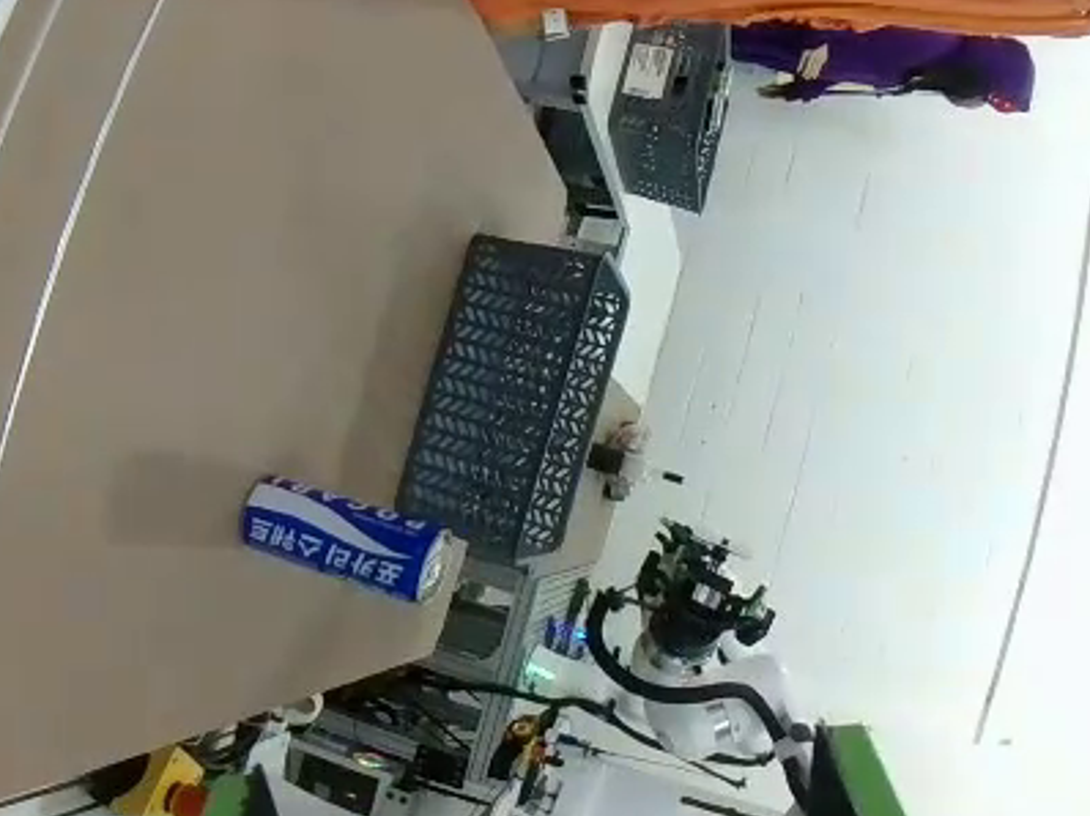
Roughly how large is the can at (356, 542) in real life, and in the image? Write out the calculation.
Real span ~ 14.2 cm
Edges: (243, 508), (445, 569)
Span in the image = sqrt((445 - 243)**2 + (569 - 508)**2) = 211 px
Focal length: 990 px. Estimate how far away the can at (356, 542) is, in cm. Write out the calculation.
Depth = focal length * real span / span in the image = 990 * 14.2 / 211 = 66.6 cm
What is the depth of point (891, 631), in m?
3.652
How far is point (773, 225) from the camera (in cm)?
391.5
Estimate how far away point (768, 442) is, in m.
3.851
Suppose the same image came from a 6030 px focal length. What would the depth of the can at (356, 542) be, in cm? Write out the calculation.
Depth = focal length * real span / span in the image = 6030 * 14.2 / 211 = 405.8 cm
